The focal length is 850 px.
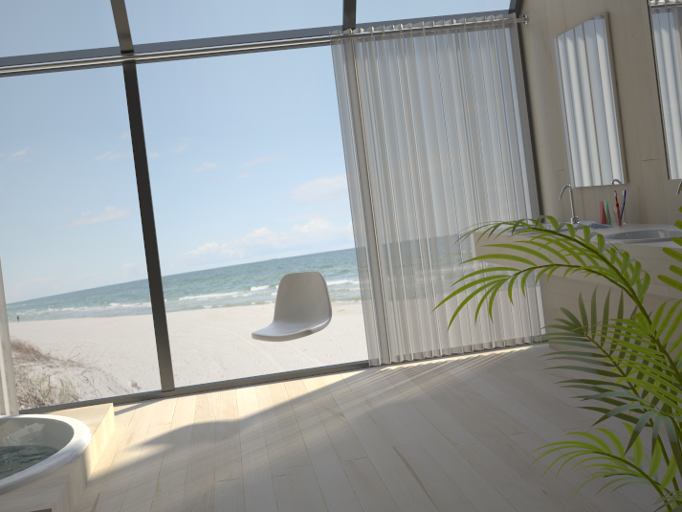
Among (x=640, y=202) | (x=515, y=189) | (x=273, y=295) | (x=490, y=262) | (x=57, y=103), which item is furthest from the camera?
(x=273, y=295)

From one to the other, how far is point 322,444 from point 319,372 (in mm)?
1493

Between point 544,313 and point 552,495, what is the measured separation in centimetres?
258

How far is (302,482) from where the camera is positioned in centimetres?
334

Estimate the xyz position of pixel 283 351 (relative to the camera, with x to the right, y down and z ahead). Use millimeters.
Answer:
(-1052, 1741, 15618)

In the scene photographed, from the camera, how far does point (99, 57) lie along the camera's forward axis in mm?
4920

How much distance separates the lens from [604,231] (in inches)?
158

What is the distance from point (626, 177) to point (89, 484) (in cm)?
292

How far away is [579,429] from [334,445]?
105 cm

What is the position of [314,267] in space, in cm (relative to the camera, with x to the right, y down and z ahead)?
(-49, 21, 1555)

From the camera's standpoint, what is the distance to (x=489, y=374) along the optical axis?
15.7 feet

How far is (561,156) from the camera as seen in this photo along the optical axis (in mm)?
5039

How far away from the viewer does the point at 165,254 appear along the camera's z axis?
15.2 m

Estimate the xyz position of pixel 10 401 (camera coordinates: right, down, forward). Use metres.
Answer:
(-1.94, 0.85, 5.01)

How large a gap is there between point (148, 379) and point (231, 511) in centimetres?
1254

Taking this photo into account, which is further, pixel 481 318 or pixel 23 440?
pixel 481 318

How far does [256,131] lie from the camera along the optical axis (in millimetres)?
15342

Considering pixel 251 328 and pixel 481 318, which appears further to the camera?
pixel 251 328

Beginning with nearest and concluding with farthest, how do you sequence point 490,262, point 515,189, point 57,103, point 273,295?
point 490,262
point 515,189
point 57,103
point 273,295

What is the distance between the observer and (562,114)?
16.0 ft

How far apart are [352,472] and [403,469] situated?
20 centimetres

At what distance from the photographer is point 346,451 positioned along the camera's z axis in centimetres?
368
